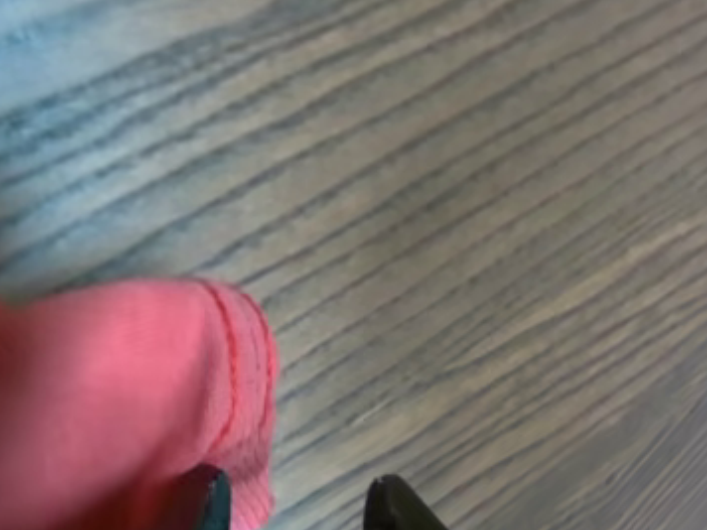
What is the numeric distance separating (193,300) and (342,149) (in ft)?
0.16

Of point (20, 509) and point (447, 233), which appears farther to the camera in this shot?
point (447, 233)

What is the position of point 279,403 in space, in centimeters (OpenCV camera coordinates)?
(-1.7, 3.2, 14.6)

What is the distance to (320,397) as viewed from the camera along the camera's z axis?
15.3 centimetres

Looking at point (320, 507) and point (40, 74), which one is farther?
point (320, 507)

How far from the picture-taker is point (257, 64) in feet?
0.44

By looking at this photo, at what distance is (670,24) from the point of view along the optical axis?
222mm

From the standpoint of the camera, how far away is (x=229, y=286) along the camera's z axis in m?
0.14

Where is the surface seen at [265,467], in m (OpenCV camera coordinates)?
(-0.020, 0.046, 0.145)

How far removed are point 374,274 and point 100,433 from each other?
2.88 inches

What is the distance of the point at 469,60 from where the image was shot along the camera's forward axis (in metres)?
0.17

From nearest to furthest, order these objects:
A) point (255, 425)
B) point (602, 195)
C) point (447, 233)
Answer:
1. point (255, 425)
2. point (447, 233)
3. point (602, 195)

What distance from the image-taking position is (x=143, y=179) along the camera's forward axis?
123 mm

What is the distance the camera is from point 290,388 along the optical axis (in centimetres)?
14.8

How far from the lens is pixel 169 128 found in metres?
0.12

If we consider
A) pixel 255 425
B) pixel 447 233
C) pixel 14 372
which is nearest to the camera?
pixel 14 372

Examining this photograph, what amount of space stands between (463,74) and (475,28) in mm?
12

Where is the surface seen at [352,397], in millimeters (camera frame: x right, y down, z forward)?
(-1, 33, 159)

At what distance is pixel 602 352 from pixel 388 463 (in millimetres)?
91

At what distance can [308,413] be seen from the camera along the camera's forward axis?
0.497ft

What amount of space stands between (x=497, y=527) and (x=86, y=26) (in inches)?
6.83

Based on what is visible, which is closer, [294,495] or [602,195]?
[294,495]

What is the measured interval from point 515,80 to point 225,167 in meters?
0.09
